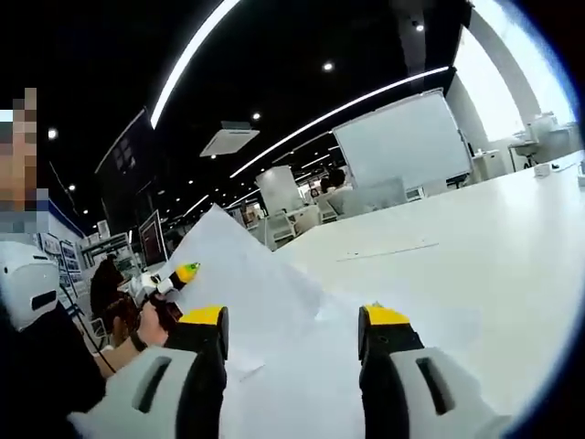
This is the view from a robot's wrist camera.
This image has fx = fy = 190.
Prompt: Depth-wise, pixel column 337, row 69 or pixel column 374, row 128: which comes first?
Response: Pixel column 374, row 128.

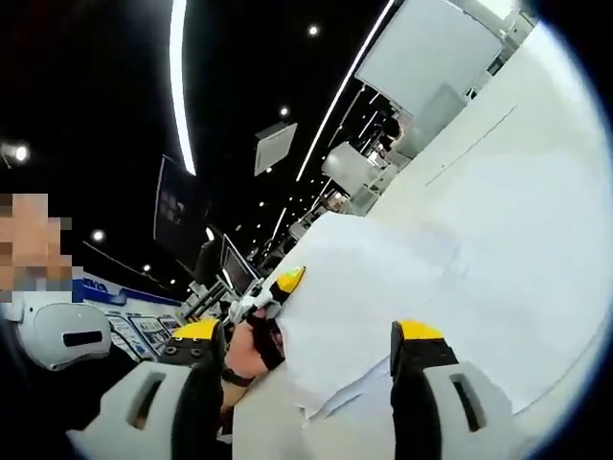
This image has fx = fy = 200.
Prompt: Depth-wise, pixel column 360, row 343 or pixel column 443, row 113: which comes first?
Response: Pixel column 360, row 343.

